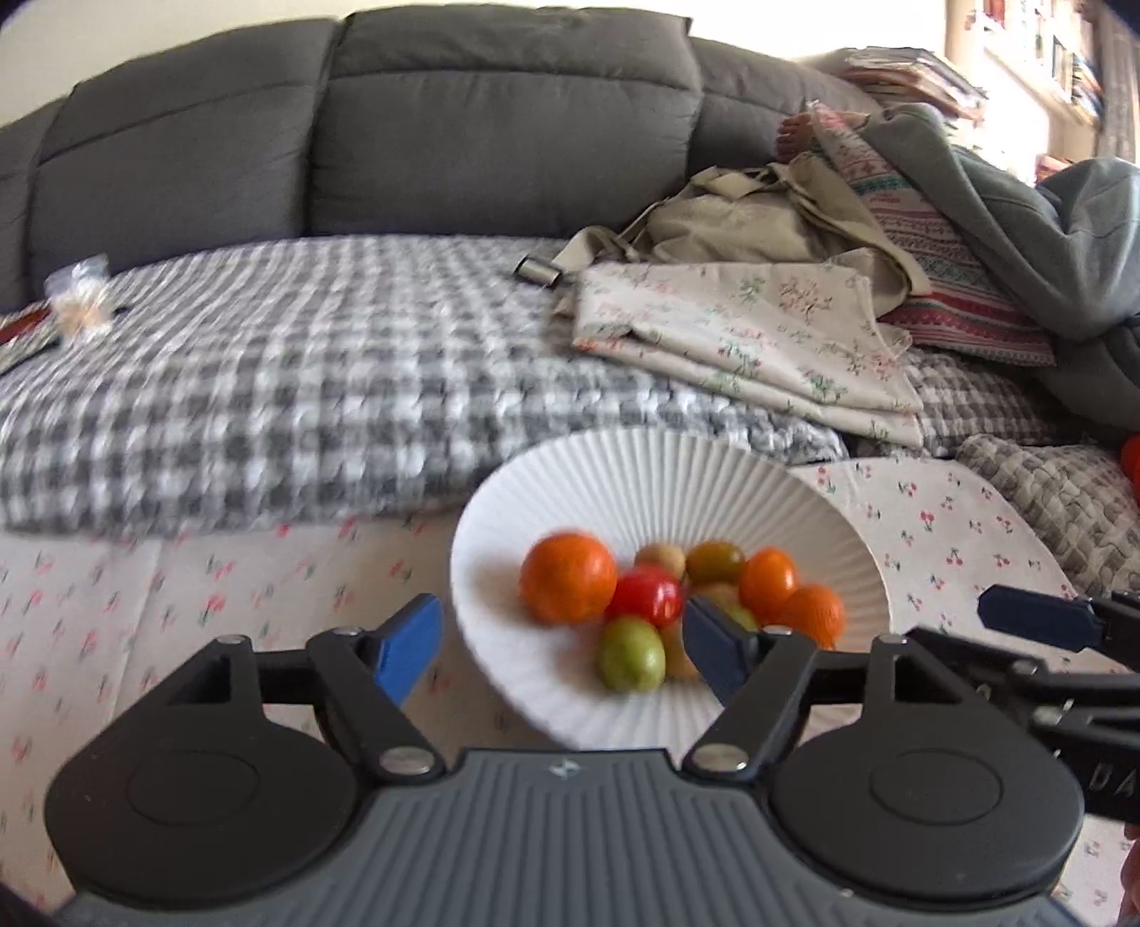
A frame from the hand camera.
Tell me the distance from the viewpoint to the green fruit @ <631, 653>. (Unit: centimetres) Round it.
20 centimetres
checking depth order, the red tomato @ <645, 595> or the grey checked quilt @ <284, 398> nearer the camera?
the red tomato
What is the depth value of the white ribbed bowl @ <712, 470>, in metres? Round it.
0.31 metres
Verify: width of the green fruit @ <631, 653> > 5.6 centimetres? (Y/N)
N
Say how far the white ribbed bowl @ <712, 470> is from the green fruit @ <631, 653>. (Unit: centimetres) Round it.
15 centimetres
